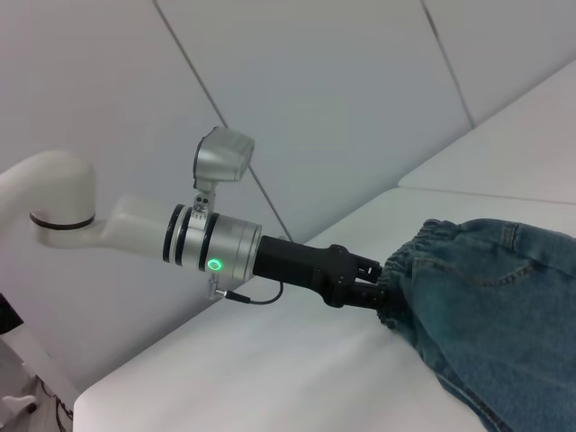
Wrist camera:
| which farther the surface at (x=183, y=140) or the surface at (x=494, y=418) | the surface at (x=183, y=140) |
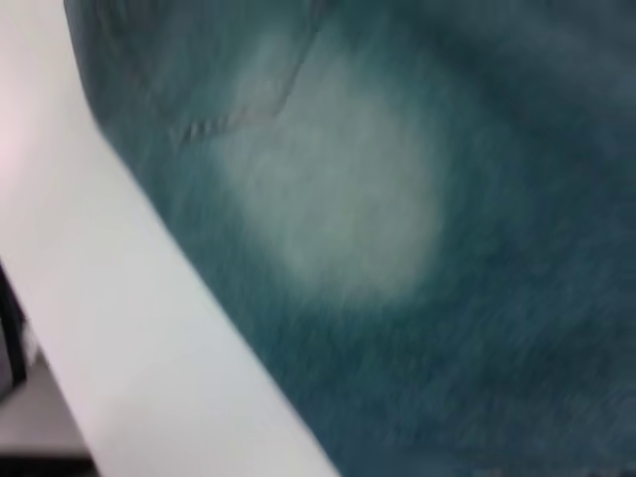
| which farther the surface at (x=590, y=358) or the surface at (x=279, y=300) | the surface at (x=279, y=300) |
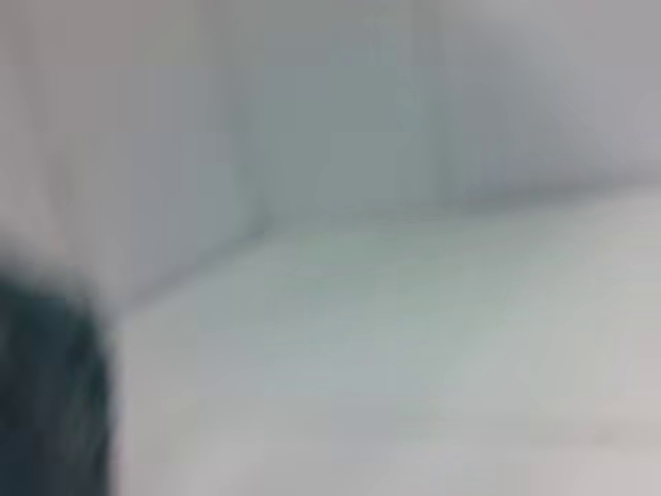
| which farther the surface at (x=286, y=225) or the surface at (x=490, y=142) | the surface at (x=286, y=225) |
